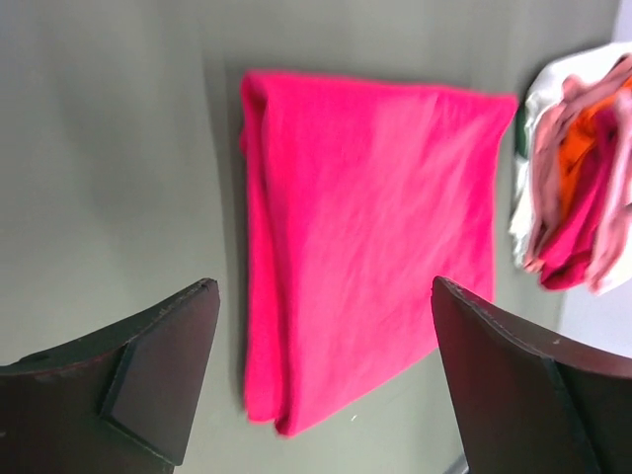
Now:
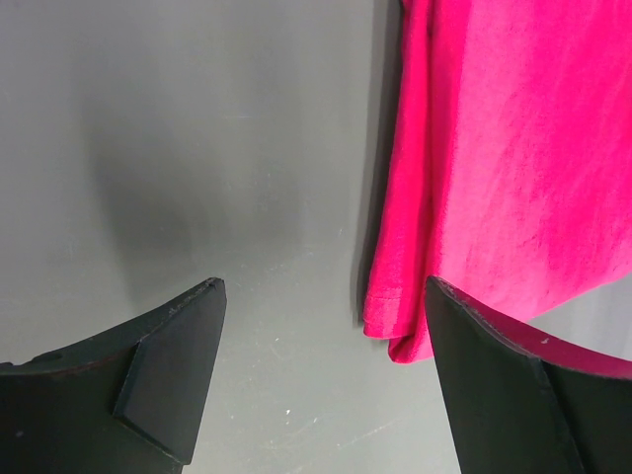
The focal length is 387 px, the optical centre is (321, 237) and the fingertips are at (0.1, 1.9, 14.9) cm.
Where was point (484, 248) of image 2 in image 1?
[346, 335]
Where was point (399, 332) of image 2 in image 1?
[276, 414]
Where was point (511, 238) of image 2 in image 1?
[370, 320]
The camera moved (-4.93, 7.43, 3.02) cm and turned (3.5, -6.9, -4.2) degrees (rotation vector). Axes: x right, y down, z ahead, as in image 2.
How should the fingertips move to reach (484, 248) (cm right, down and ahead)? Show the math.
Match in image 1: (346, 335)
Lens distortion: small
With the camera's turn undone = (346, 335) rotated by (-3.5, 6.9, 4.2) degrees = (386, 366)
Disparity in y = 366 - 248 = 118 px
Pixels from centre = 366 - 237 = 129 px
Depth = (focal length · move down - pixels from centre · move ahead) / disparity = (387 · 7.43 - 129 · 3.02) / 118 = (2875.41 - 389.58) / 118 = 2485.83 / 118 = 21.1 cm
Right of the camera = (x - centre x) · depth / focal length = (484 - 321) · 21.1 / 387 = 8.9 cm
Down from the camera = (y - centre y) · depth / focal length = (248 - 237) · 21.1 / 387 = 0.6 cm
From the fingertips = (right, down, depth) - fingertips = (8.9, 0.6, 21.1) - (0.1, 1.9, 14.9) = (8.8, -1.3, 6.2) cm
If I closed now, would that point be between the fingertips? no
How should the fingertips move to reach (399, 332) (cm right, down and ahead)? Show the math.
Match in image 1: (276, 414)
Lens distortion: small
With the camera's turn undone = (276, 414) rotated by (-3.5, 6.9, 4.2) degrees = (308, 440)
Disparity in y = 440 - 332 = 108 px
Pixels from centre = 440 - 237 = 203 px
Depth = (focal length · move down - pixels from centre · move ahead) / disparity = (387 · 7.43 - 203 · 3.02) / 108 = (2875.41 - 613.06) / 108 = 2262.35 / 108 = 20.9 cm
Right of the camera = (x - centre x) · depth / focal length = (399 - 321) · 20.9 / 387 = 4.2 cm
Down from the camera = (y - centre y) · depth / focal length = (332 - 237) · 20.9 / 387 = 5.1 cm
From the fingertips = (right, down, depth) - fingertips = (4.2, 5.1, 20.9) - (0.1, 1.9, 14.9) = (4.1, 3.2, 6.0) cm
If I closed now, would that point be between the fingertips? no
